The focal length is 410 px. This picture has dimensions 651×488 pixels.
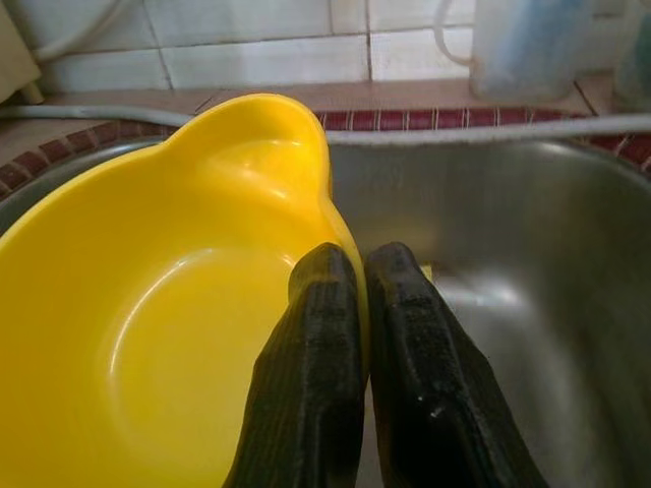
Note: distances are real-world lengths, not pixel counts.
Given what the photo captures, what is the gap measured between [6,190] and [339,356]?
1.030ft

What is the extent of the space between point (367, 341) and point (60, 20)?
43.7 centimetres

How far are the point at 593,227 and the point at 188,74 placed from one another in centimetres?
34.6

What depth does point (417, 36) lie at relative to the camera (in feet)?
1.031

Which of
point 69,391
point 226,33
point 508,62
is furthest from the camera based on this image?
point 226,33

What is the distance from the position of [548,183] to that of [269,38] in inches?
9.70

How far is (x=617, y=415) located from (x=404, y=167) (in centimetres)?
18.7

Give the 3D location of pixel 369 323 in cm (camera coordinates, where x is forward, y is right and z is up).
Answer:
(7.9, 0.9, -1.7)

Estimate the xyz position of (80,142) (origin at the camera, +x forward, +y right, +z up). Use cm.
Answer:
(31.7, -19.1, 7.4)

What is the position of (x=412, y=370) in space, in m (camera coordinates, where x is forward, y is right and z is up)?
(0.059, 0.013, -0.019)

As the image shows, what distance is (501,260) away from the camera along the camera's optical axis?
30.3cm

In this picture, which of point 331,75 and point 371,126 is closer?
point 371,126

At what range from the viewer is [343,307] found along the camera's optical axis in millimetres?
68

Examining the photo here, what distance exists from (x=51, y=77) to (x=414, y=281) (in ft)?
1.527

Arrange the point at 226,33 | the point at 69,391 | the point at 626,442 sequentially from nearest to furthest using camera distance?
the point at 69,391, the point at 626,442, the point at 226,33

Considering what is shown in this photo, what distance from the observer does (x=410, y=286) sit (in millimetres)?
74

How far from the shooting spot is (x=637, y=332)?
0.669ft

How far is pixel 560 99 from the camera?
0.853 feet

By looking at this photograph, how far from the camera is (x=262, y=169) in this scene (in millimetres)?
144

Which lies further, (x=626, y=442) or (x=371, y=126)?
(x=371, y=126)

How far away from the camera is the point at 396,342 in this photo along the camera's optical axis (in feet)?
0.211

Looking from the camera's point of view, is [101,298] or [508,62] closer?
[101,298]

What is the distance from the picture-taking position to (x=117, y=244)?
0.473 feet
